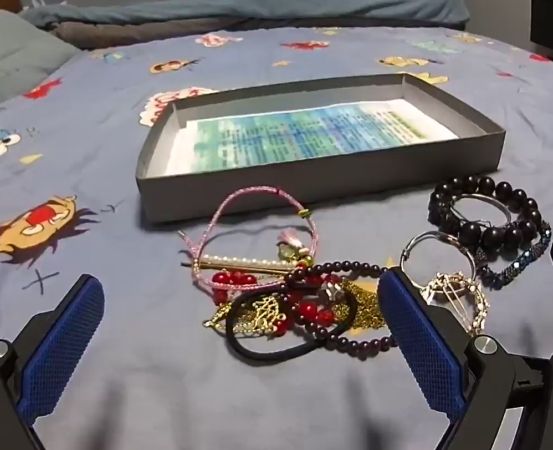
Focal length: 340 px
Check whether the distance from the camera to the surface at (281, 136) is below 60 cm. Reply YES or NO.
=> YES
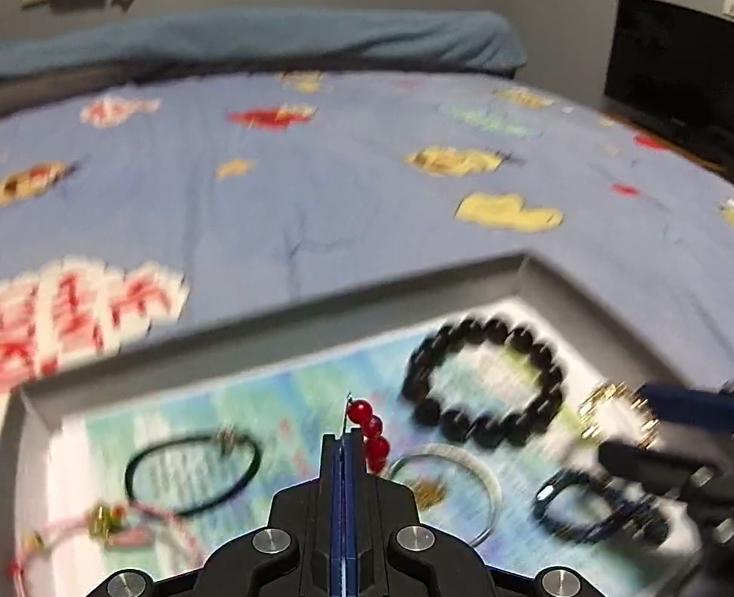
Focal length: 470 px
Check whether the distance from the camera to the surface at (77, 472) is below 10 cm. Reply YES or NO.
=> NO
